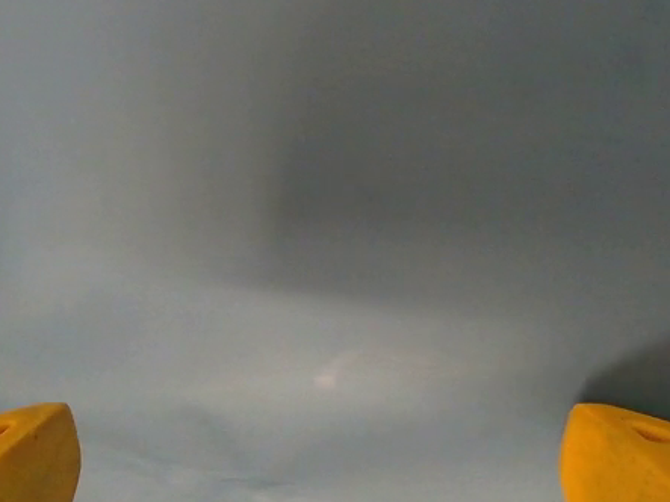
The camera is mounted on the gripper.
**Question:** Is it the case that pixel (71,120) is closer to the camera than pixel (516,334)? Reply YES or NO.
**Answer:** NO.

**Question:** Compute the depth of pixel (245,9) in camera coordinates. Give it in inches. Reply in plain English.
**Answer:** About 3.7 inches from the camera.

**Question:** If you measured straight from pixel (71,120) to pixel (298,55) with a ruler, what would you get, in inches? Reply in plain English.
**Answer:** They're about 2.2 inches apart.

